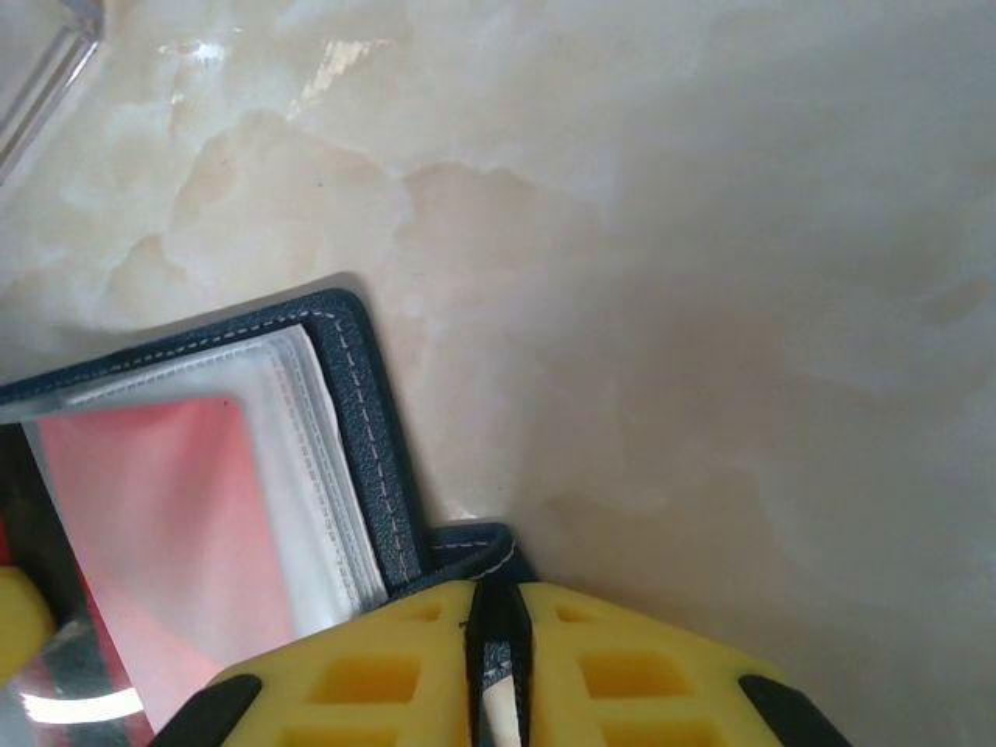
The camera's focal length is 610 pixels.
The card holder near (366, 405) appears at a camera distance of 9 centimetres.
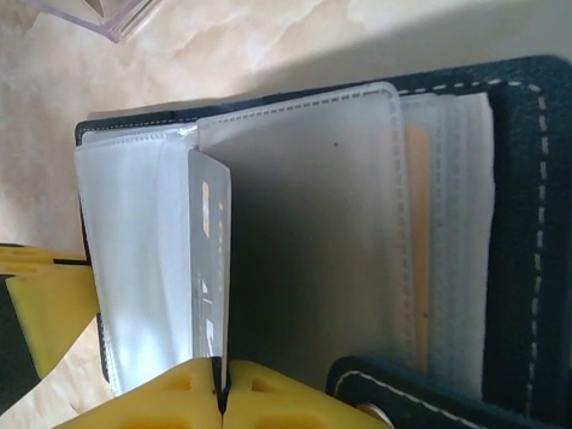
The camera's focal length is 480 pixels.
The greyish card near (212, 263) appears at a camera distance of 10 centimetres.
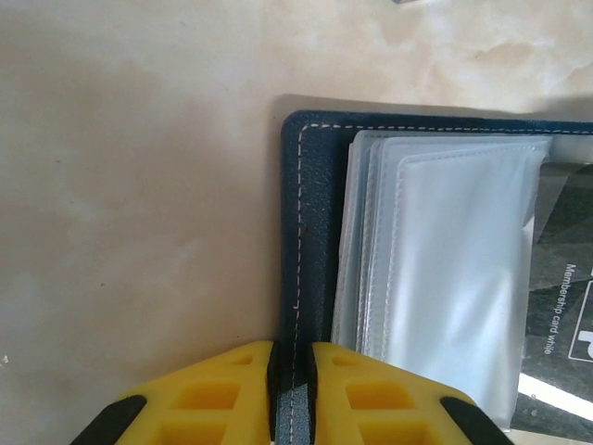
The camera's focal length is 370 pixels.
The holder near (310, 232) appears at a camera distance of 8 centimetres.
